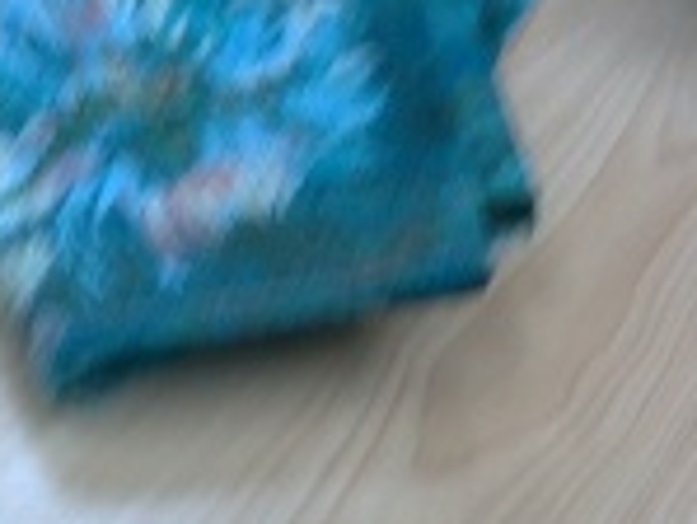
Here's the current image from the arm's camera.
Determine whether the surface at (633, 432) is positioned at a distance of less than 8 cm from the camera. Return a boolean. false
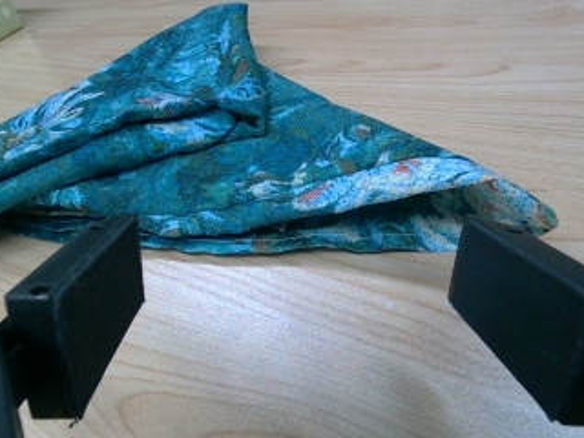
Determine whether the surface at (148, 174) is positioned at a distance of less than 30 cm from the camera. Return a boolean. true
